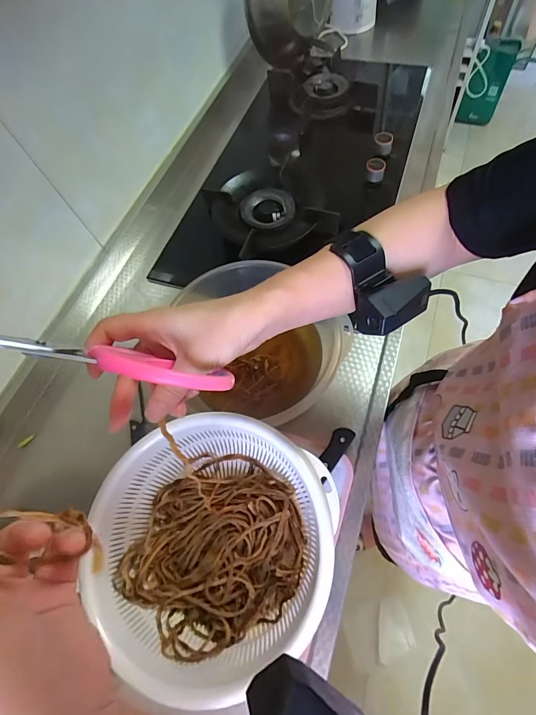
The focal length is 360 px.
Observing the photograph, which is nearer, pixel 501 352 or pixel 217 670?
pixel 501 352

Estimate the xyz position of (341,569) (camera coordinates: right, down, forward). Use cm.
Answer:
(9.8, 27.3, 48.0)

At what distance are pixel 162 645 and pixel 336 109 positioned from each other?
40.26 inches

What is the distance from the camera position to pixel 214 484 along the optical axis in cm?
49.4

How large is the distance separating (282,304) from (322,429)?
1.137ft

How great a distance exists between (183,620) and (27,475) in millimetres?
444

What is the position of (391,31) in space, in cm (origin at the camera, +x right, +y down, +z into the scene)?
(38.3, -101.3, 101.7)

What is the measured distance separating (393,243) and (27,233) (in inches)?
25.07

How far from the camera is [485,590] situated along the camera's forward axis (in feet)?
0.960

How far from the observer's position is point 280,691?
0.559 ft

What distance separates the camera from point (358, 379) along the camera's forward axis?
0.597 meters

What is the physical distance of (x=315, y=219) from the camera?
67.1cm

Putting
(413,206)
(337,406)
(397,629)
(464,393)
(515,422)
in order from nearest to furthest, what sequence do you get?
1. (515,422)
2. (413,206)
3. (464,393)
4. (337,406)
5. (397,629)

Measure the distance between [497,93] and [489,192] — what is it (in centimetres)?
192.4

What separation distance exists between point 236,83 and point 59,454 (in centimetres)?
96.1

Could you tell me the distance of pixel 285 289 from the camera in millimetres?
267

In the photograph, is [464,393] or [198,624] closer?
[464,393]

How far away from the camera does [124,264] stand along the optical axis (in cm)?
75.2

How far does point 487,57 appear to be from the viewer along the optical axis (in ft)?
4.317

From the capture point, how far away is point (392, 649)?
1.036m

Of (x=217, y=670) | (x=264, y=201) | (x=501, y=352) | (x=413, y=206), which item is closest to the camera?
(x=501, y=352)

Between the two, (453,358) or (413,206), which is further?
(453,358)

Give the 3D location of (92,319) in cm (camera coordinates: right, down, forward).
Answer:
(-34.1, -8.0, 72.0)
